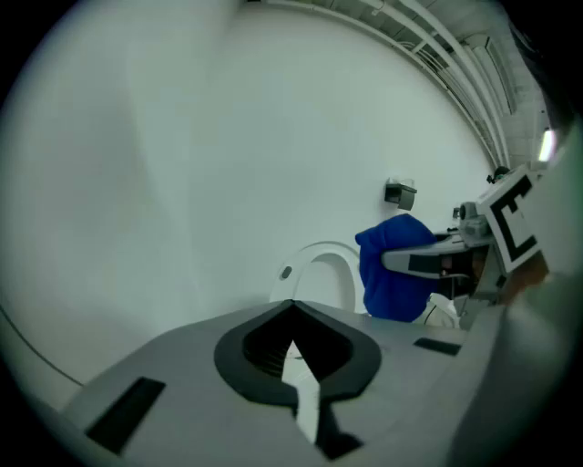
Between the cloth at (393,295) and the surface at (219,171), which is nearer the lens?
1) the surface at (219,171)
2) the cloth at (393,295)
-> 2)
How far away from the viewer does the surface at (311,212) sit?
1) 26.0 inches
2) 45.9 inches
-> 1)
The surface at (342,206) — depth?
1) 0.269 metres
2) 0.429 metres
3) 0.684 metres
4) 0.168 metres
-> 3)
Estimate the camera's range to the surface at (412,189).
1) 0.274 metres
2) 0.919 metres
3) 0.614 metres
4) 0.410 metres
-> 3)
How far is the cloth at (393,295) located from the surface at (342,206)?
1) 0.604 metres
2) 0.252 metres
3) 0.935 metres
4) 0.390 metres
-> 1)
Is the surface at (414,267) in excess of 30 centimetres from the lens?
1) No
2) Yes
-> 1)
